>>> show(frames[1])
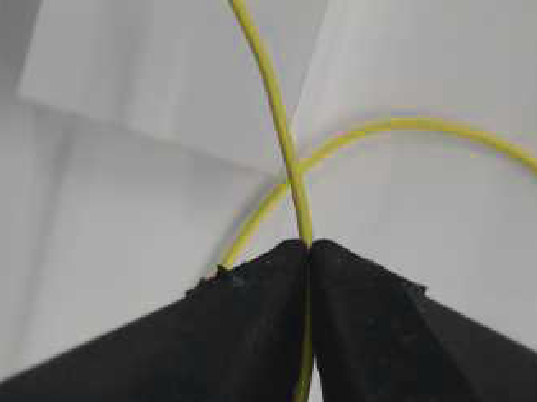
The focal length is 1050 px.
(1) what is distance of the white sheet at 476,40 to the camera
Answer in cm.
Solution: 22.6
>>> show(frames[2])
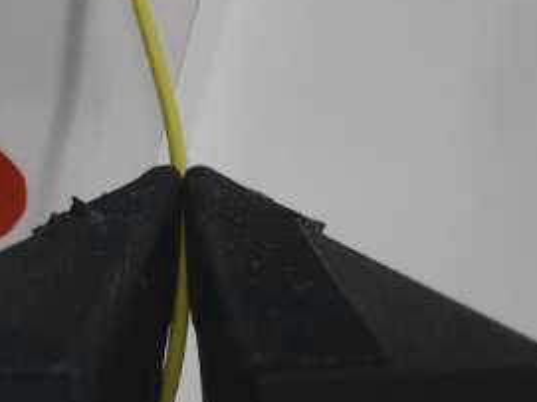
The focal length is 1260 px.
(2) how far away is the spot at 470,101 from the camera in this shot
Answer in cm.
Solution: 21.0
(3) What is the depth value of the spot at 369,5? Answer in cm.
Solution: 20.5
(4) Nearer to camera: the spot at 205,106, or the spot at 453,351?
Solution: spot at 453,351
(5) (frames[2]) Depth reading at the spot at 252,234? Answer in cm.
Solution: 12.6
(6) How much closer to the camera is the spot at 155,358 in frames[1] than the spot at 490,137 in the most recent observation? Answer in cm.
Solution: 12.1
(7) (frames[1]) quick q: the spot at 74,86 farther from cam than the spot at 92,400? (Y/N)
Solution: Y
